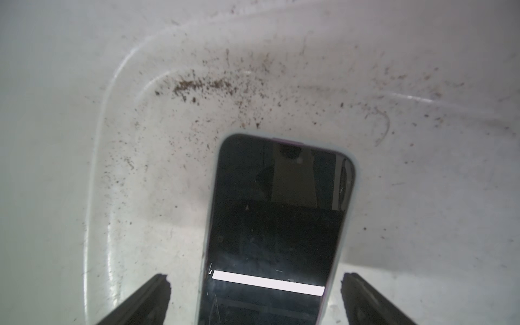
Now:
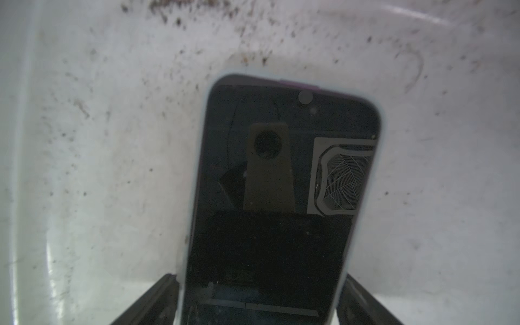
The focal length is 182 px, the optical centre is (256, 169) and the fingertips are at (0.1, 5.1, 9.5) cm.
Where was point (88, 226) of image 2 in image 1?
[132, 246]
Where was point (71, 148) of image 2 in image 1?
[121, 191]
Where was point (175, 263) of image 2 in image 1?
[195, 277]
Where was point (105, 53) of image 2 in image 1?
[144, 124]
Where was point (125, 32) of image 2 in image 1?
[157, 109]
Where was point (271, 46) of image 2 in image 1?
[263, 114]
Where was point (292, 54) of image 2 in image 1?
[279, 119]
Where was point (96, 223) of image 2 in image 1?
[138, 245]
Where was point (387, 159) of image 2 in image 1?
[363, 200]
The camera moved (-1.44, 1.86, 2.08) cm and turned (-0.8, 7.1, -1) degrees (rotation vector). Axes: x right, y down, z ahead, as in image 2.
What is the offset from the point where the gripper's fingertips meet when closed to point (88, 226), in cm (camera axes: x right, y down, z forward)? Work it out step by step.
In image 1: (132, 246)
Lens distortion: small, but non-square pixels can throw off triangulation
Estimated depth: about 9.2 cm
Right of the camera: about -8.6 cm
Down from the camera: about 2.7 cm
From the fingertips = (right, down, depth) - fingertips = (-8.6, 2.7, 9.2) - (0.1, 5.1, 9.5) = (-8.7, -2.4, -0.3) cm
Between the fingers? no
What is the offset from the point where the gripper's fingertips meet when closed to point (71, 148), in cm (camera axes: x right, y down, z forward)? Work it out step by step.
In image 1: (121, 191)
Lens distortion: small, but non-square pixels can throw off triangulation
Estimated depth: about 8.7 cm
Right of the camera = (x - centre x) * depth / focal length = (71 - 256) * 8.7 / 182 = -8.8 cm
Down from the camera = (y - centre y) * depth / focal length = (148 - 169) * 8.7 / 182 = -1.0 cm
From the fingertips = (right, down, depth) - fingertips = (-8.8, -1.0, 8.7) - (0.1, 5.1, 9.5) = (-8.9, -6.1, -0.8) cm
Between the fingers? no
